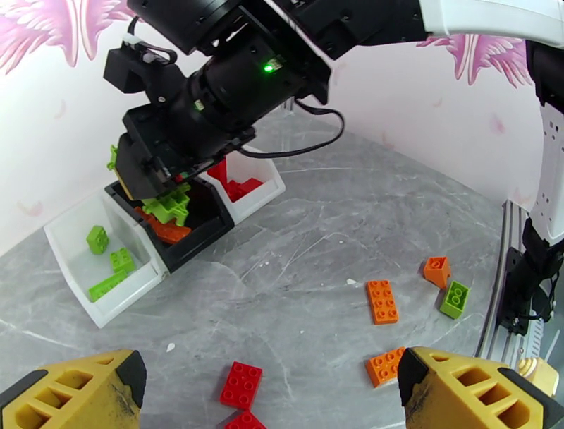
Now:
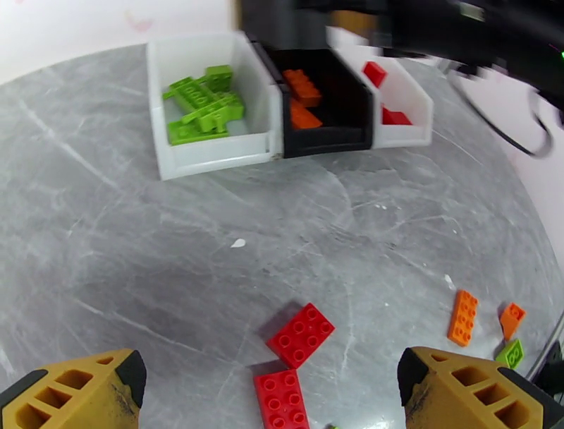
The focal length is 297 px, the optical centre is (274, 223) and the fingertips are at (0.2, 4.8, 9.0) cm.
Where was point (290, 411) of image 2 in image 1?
out of view
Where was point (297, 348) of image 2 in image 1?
[240, 395]
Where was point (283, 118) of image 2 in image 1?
[153, 245]
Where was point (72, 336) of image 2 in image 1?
out of view
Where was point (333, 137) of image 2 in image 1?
[200, 236]
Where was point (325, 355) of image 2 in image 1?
[270, 391]
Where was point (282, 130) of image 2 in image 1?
[158, 254]
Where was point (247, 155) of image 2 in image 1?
[145, 284]
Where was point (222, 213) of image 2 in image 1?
[150, 332]
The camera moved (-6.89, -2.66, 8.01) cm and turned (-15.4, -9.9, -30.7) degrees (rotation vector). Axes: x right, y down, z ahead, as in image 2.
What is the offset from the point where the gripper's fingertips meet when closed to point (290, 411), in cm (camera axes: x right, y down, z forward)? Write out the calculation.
Same point in image 1: out of view, so can't triangulate
Estimated depth ≈ 19.1 cm
Right of the camera ≈ 1.2 cm
Down from the camera ≈ 14.3 cm
From the fingertips = (right, down, depth) - fingertips = (1.2, 14.3, 19.1) - (0.2, 4.8, 9.0) = (1.0, 9.5, 10.1) cm
Would the fingertips close on that exact spot? no
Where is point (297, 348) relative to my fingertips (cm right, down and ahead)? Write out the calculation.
Same point in image 1: (240, 395)
Lens distortion: too large to triangulate
Estimated depth ≈ 21.6 cm
Right of the camera ≈ 1.9 cm
Down from the camera ≈ 9.8 cm
From the fingertips = (right, down, depth) - fingertips = (1.9, 9.8, 21.6) - (0.2, 4.8, 9.0) = (1.7, 5.0, 12.6) cm
Would the fingertips close on that exact spot? no
